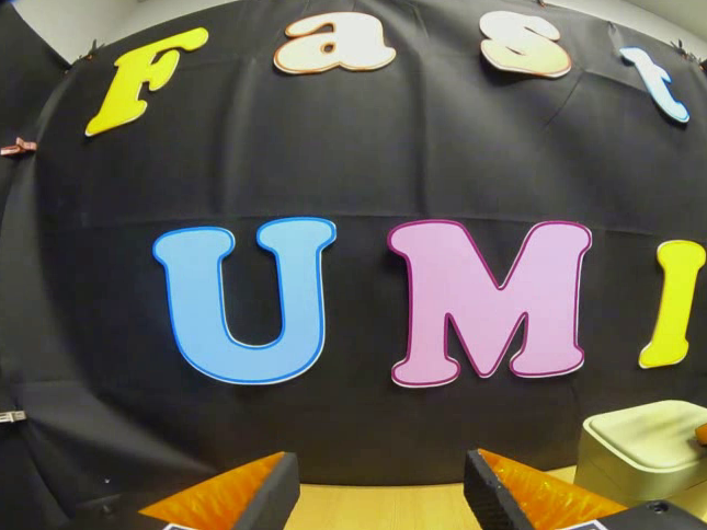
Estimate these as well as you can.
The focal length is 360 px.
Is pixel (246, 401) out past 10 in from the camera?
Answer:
Yes
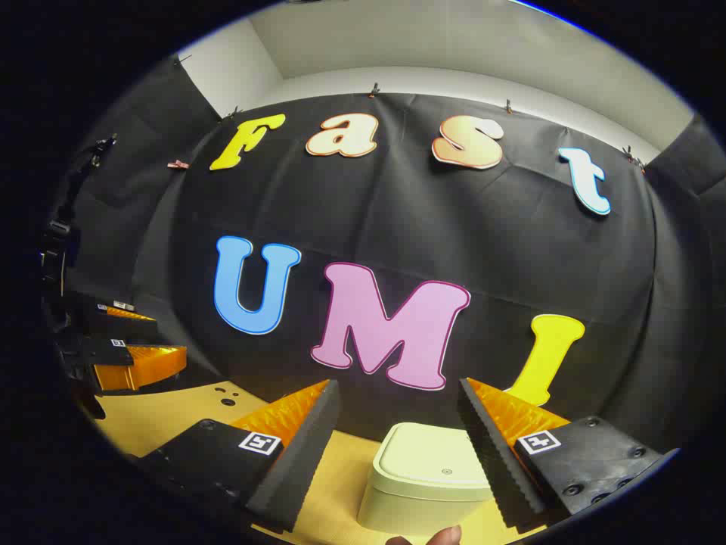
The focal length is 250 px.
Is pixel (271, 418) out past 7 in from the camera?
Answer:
No
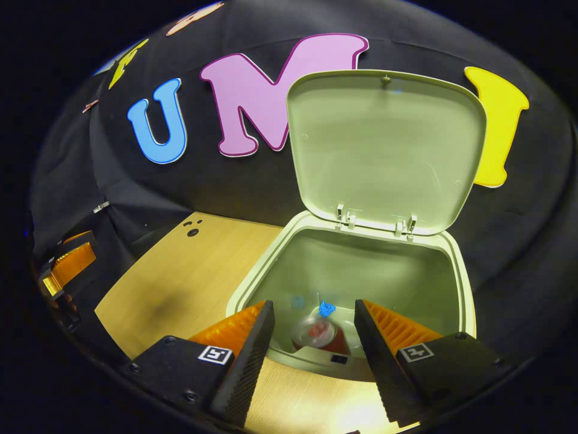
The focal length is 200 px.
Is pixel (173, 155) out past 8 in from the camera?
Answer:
Yes
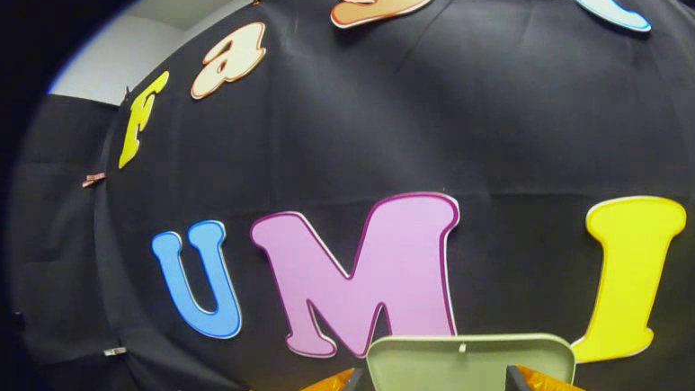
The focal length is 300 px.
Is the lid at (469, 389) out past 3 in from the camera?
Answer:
Yes
